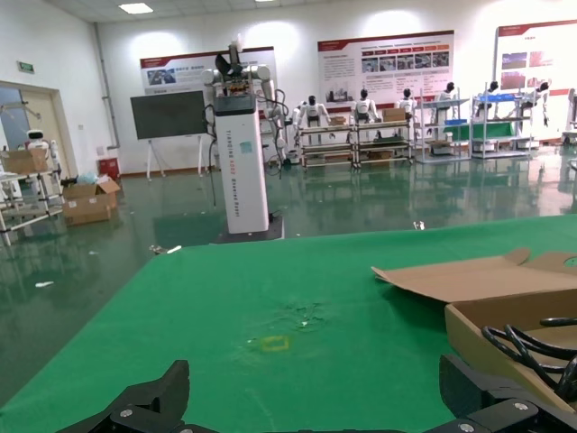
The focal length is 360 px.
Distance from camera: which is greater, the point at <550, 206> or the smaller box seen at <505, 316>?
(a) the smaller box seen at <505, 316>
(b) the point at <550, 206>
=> (b)
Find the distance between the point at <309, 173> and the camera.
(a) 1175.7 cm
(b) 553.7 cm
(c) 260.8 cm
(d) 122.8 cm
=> (b)
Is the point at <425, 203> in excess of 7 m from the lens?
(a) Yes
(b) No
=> (b)
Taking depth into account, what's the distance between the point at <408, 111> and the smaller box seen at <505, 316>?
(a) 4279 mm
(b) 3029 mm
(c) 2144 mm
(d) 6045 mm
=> (d)
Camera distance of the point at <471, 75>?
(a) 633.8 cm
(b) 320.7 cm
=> (a)
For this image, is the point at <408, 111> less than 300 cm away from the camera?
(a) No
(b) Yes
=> (a)
